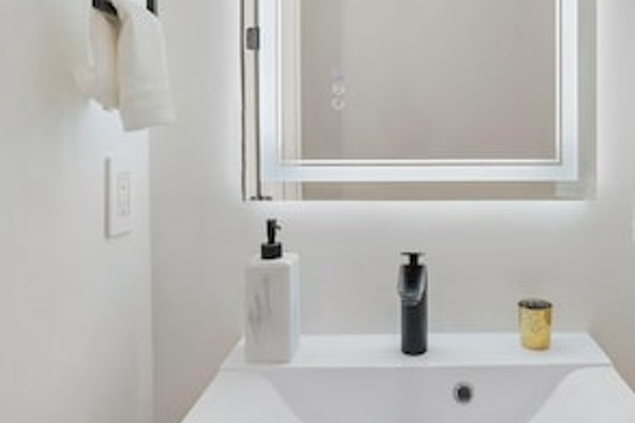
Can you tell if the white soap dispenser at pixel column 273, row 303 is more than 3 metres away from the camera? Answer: no
